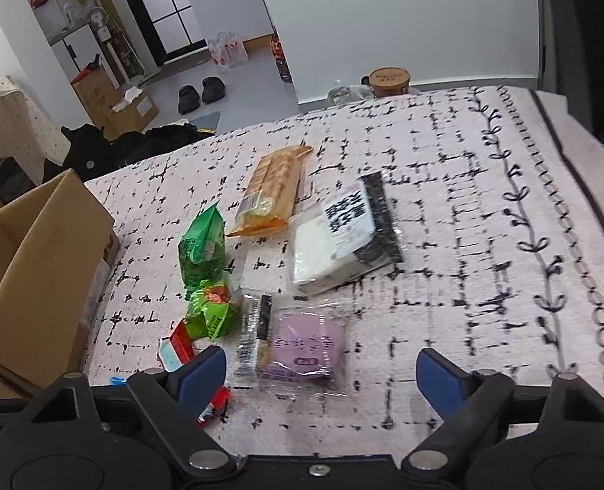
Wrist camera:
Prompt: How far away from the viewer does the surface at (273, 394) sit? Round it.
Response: 19 cm, roughly.

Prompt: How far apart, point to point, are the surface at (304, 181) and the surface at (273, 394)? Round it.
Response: Just about 17 cm.

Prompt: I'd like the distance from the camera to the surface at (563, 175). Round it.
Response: The camera is 22 cm from the surface at (563, 175).

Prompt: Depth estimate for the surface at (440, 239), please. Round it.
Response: Looks like 22 cm.

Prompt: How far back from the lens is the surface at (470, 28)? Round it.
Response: About 101 cm.

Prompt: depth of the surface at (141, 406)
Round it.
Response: Close to 7 cm.

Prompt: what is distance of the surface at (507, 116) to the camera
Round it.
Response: It's roughly 27 cm from the lens.

